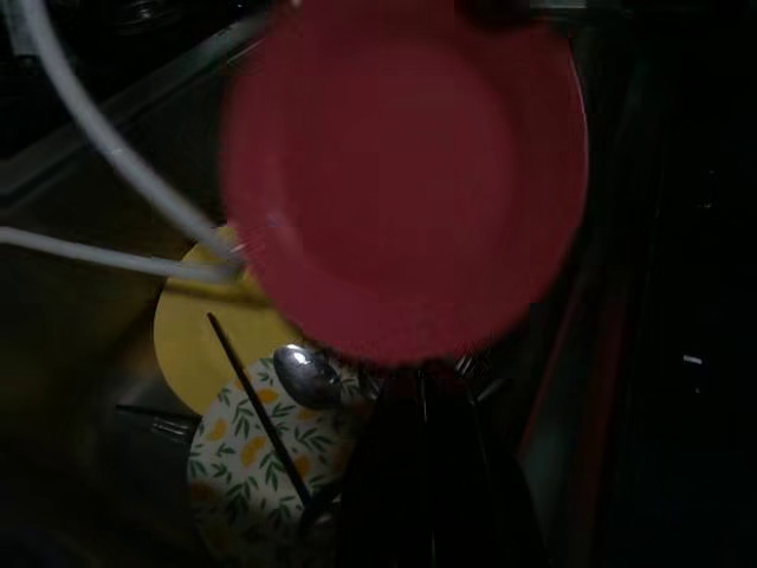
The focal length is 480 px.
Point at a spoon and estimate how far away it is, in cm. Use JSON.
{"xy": [311, 381], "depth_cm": 38.2}
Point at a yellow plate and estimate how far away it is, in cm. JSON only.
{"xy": [195, 367], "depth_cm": 39.9}
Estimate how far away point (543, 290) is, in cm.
22.3
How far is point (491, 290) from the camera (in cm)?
24.0
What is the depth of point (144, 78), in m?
0.385
